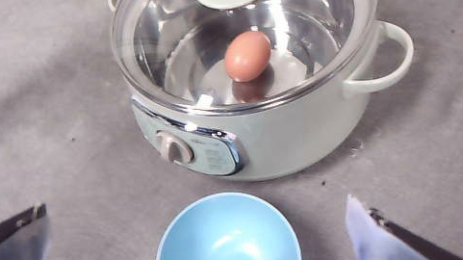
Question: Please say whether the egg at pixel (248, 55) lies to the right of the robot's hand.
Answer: yes

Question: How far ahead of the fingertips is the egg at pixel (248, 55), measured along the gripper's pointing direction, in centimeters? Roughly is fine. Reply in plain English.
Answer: Ignoring sideways offset, the egg at pixel (248, 55) is ahead of the fingertips along the gripper's pointing direction by 31 cm.

